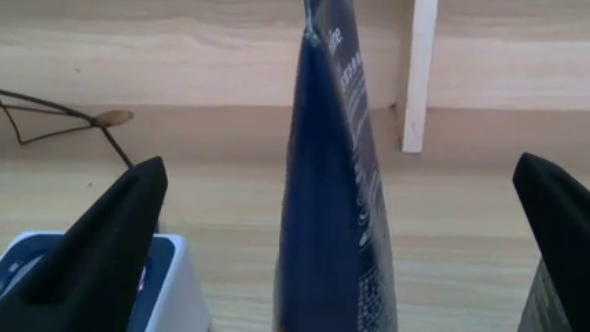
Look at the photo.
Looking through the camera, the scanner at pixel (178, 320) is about 0.21 metres away.
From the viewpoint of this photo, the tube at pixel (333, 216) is 0.11 metres away.
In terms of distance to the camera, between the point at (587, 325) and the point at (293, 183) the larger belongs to the point at (293, 183).
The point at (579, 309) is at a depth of 0.09 metres.
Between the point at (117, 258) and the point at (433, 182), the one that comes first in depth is the point at (117, 258).
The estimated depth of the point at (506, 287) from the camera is 0.27 metres.
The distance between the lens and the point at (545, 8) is 0.43 metres.
